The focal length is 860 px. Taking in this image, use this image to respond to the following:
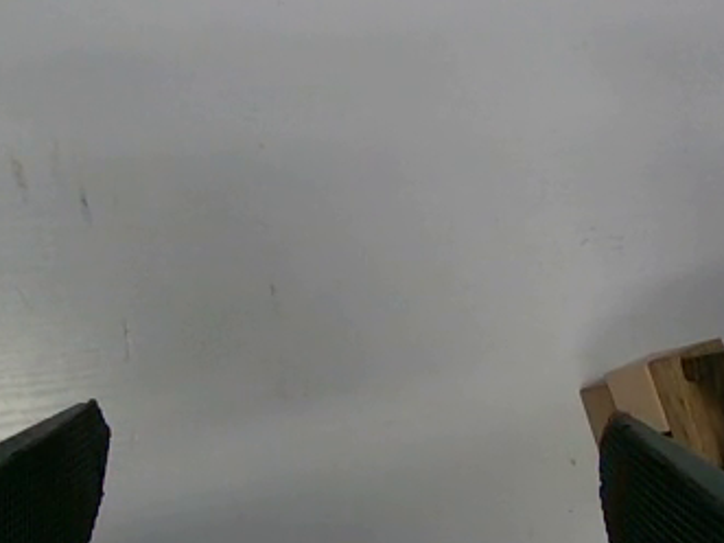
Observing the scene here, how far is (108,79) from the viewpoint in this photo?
374 millimetres

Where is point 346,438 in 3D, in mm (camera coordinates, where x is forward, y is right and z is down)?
(370, -6, 73)

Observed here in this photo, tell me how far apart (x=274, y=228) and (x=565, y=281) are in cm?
14.8

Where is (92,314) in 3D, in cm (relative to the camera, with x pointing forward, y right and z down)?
(34.9, -10.9, 1.8)

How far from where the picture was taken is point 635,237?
1.455 feet

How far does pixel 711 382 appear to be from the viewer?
0.329 metres

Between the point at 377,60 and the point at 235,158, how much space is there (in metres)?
0.089

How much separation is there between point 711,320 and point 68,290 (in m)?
0.320

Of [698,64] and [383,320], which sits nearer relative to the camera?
[383,320]

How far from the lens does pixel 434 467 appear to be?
0.380 meters

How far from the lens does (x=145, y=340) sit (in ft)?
1.159

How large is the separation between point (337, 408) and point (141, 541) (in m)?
0.098

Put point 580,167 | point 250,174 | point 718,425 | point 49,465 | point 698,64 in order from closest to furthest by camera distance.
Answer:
point 49,465, point 718,425, point 250,174, point 580,167, point 698,64

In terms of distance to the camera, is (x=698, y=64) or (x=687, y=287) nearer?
(x=687, y=287)

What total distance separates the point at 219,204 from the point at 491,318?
136 millimetres

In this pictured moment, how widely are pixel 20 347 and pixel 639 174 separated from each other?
0.315 meters

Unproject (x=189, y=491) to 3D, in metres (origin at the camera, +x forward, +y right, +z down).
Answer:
(0.345, -0.070, 0.089)

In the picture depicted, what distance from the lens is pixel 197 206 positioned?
1.225 ft

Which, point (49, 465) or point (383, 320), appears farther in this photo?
point (383, 320)

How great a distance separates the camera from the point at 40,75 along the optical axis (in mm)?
365

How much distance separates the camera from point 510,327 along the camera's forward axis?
0.408 meters

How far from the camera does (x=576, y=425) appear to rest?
16.03 inches

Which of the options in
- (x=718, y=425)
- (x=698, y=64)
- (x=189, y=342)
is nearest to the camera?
(x=718, y=425)
